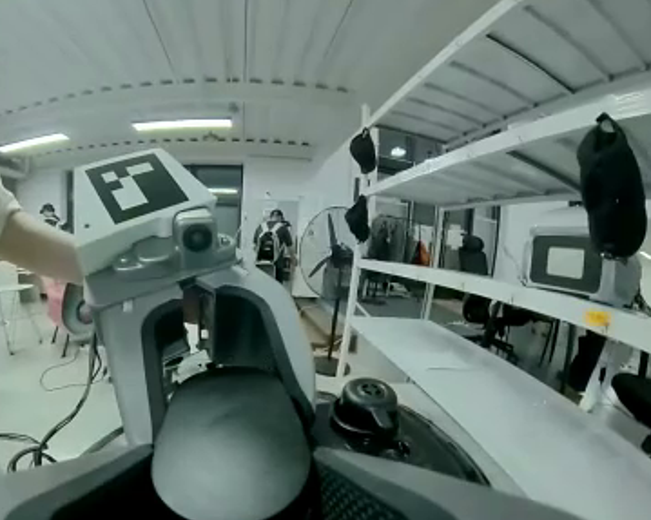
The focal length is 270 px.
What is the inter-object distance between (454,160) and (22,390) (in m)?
2.910

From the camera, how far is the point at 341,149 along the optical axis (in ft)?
15.154

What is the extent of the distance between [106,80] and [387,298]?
5193mm

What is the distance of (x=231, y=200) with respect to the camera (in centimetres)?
464.2

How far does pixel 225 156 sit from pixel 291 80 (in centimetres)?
213.4

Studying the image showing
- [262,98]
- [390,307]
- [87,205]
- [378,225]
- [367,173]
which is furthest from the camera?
[378,225]

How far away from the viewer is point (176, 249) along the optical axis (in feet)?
0.489

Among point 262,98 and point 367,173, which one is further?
point 262,98

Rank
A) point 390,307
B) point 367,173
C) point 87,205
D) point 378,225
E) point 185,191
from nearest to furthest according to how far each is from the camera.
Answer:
point 87,205 → point 185,191 → point 367,173 → point 390,307 → point 378,225

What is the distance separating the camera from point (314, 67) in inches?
105.50

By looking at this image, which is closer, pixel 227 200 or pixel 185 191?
pixel 185 191

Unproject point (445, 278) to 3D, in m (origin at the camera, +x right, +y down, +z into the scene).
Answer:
(0.431, 0.054, 1.013)

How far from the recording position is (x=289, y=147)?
481.9cm

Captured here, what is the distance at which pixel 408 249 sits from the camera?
5.675 meters

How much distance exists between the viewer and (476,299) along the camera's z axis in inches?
103.53

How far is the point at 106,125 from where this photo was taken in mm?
3031

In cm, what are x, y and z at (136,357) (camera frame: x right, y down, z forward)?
(-9.1, 4.7, 10.7)

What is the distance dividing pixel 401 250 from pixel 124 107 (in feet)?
16.777

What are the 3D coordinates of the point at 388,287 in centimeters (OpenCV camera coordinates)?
(119.3, 48.5, 530.9)

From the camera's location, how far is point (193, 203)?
0.528ft

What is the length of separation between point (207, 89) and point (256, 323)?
11.665 feet

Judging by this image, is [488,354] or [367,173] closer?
[488,354]

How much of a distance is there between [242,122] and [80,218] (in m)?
4.361
